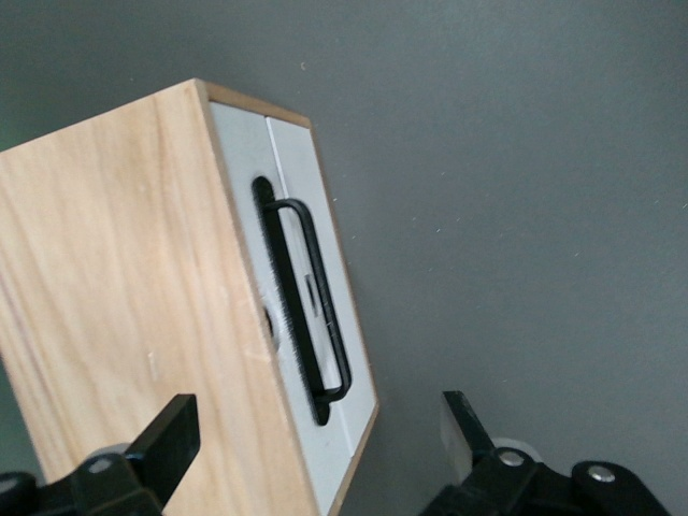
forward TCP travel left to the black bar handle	17.4 cm
